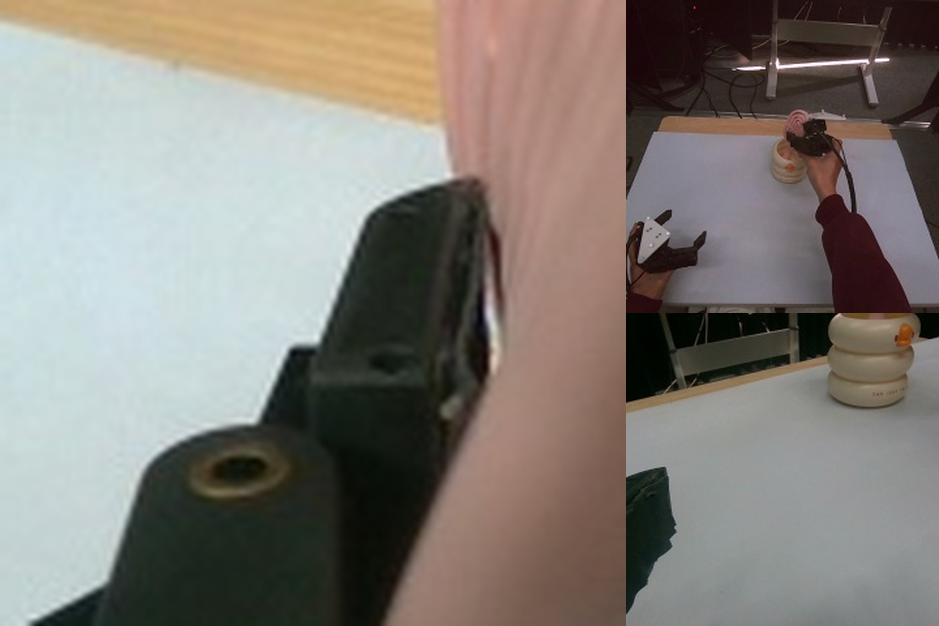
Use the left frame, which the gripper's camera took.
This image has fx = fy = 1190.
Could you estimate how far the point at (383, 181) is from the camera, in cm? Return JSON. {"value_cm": 32.7}
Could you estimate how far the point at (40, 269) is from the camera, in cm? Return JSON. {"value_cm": 34.8}
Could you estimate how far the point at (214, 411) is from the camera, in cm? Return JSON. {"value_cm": 29.9}
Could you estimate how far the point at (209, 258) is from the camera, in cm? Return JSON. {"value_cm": 33.1}
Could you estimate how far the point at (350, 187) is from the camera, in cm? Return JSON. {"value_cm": 33.0}
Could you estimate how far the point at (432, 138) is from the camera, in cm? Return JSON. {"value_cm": 33.0}
